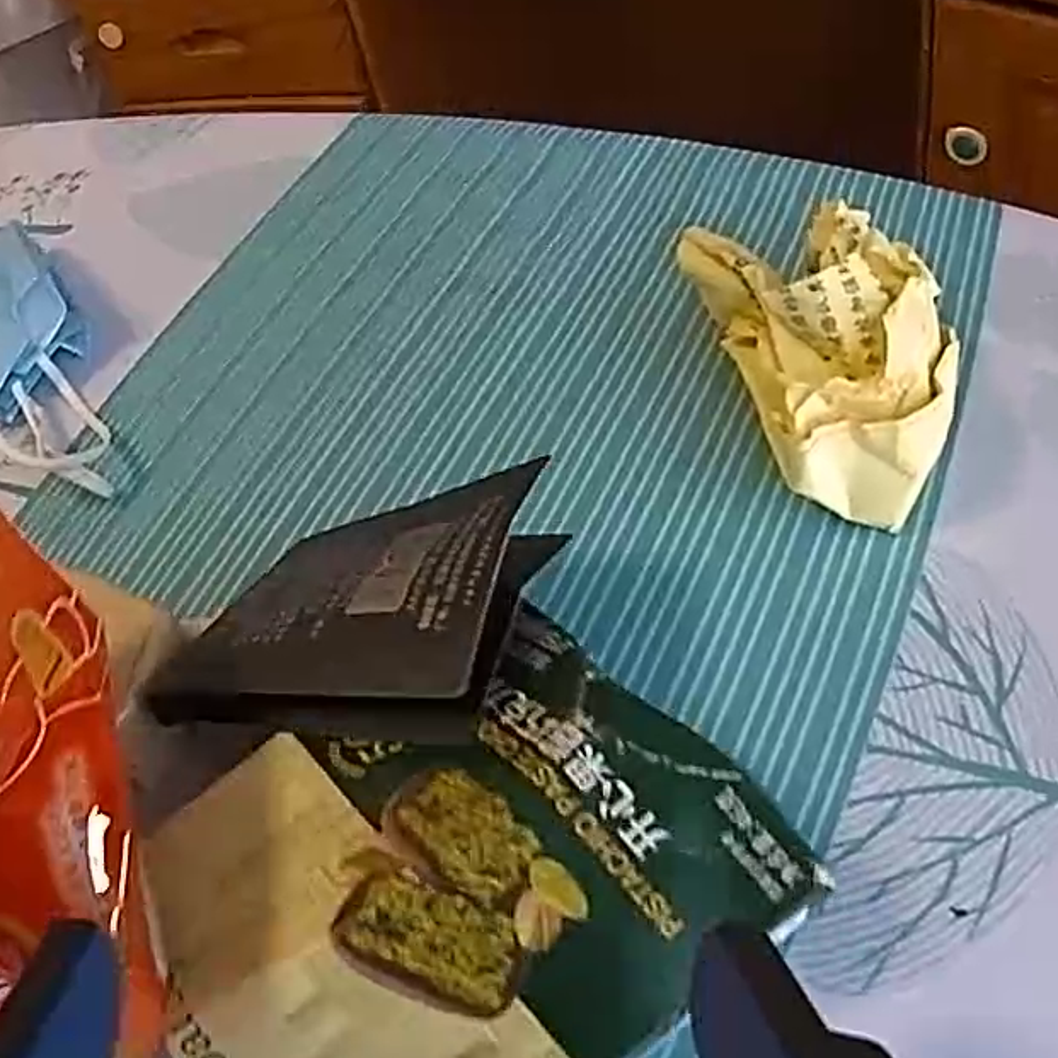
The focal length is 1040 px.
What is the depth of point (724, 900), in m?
0.17
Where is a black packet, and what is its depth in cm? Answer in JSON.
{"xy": [379, 629], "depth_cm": 18.6}
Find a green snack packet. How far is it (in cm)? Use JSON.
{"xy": [568, 852], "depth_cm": 17.5}
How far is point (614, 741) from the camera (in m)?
0.18
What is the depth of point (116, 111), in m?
1.09
